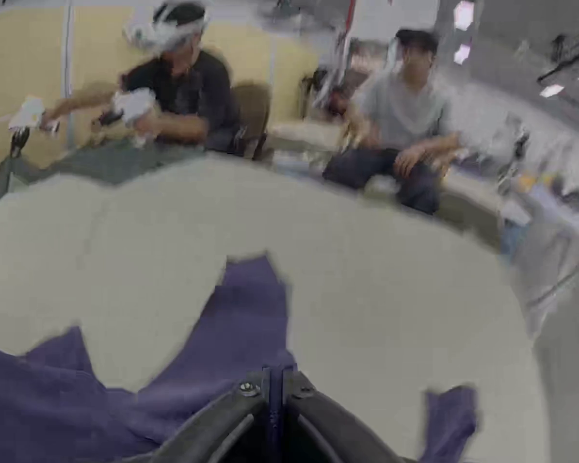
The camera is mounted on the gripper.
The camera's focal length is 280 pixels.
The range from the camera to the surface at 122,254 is 47.6 centimeters.
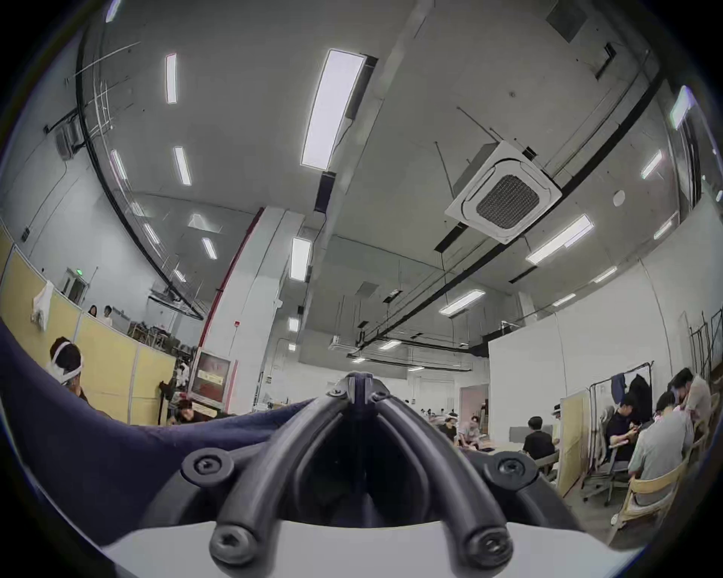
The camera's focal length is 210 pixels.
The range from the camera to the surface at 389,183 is 397.7 centimeters.
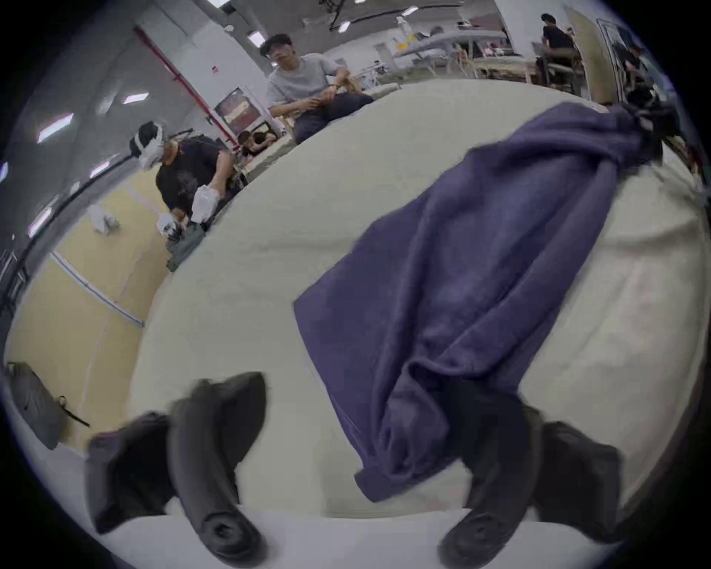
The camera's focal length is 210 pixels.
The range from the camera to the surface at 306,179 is 44.3 centimeters.
